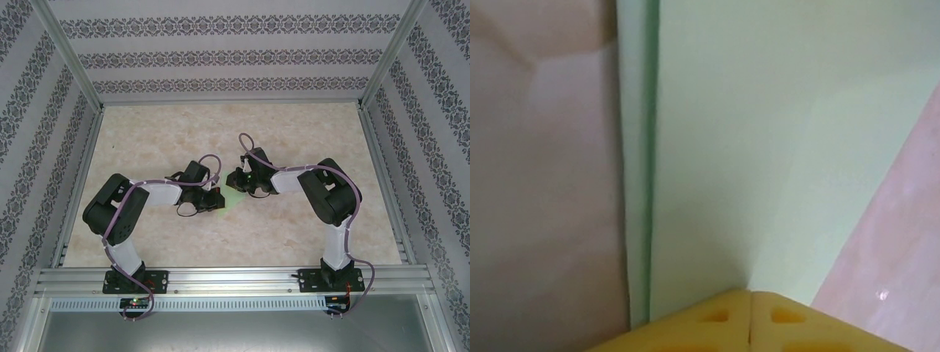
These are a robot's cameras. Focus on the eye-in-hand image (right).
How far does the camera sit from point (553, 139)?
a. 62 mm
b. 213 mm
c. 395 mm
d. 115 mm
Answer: a
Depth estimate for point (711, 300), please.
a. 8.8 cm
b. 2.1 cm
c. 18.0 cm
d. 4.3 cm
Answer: a
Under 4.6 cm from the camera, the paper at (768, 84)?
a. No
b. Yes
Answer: a
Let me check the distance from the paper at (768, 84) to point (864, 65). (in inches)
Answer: 1.0 in
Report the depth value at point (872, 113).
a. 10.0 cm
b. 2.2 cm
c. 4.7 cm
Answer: a
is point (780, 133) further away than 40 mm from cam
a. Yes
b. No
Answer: a
